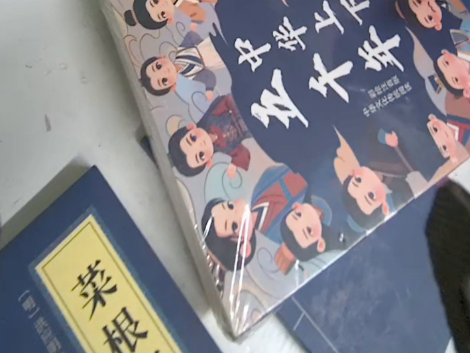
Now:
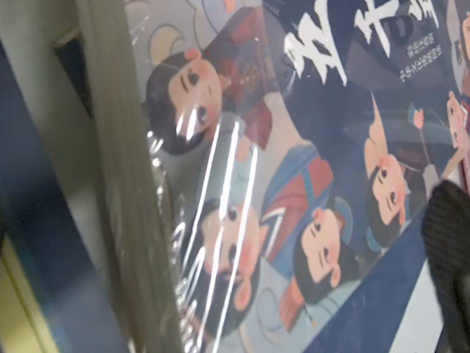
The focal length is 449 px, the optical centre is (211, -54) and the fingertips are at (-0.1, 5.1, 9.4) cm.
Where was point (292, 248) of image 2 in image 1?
[279, 226]
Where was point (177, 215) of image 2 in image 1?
[195, 207]
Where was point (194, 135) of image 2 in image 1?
[199, 166]
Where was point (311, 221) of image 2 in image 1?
[292, 211]
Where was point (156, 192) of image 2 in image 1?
[183, 196]
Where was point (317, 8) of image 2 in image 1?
[273, 84]
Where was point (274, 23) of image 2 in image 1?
[242, 100]
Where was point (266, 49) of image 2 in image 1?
[238, 115]
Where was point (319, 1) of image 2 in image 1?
[274, 80]
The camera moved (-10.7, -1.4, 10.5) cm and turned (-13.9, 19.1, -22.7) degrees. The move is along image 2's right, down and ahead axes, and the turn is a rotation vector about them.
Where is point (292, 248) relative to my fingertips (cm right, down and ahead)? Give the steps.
Match in image 1: (279, 226)
Lens distortion: small
Corrected for the turn = (279, 226) rotated by (13.9, -19.1, 22.7) degrees = (46, 78)
Shift in x = 46 − 292 = -246 px
Pixels from centre = 46 − 211 = -165 px
Depth = (focal length × move right − pixels from centre × move ahead) / shift = (449 × (-10.7) − (-165) × 10.5) / (-246) = (-4804.3 − (-1732.5)) / (-246) = -3071.8 / (-246) = 12.5 cm
Right of the camera ≈ 2.3 cm
Down from the camera ≈ 7.9 cm
Offset = (right, down, depth) − fingertips = (2.3, 7.9, 12.5) − (-0.1, 5.1, 9.4) = (2.4, 2.8, 3.1) cm
Between the fingers? no
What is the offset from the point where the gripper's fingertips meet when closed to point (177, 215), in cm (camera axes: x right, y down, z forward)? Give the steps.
Match in image 1: (195, 207)
Lens distortion: small
Corrected for the turn = (195, 207) rotated by (13.9, -19.1, 22.7) degrees = (-32, 42)
Shift in x = -32 − 177 = -209 px
Pixels from centre = -32 − 211 = -243 px
Depth = (focal length × move right − pixels from centre × move ahead) / shift = (449 × (-10.7) − (-243) × 10.5) / (-209) = (-4804.3 − (-2551.5)) / (-209) = -2252.8 / (-209) = 10.8 cm
Right of the camera ≈ -0.8 cm
Down from the camera ≈ 6.0 cm
Offset = (right, down, depth) − fingertips = (-0.8, 6.0, 10.8) − (-0.1, 5.1, 9.4) = (-0.7, 0.9, 1.4) cm
Between the fingers? maybe
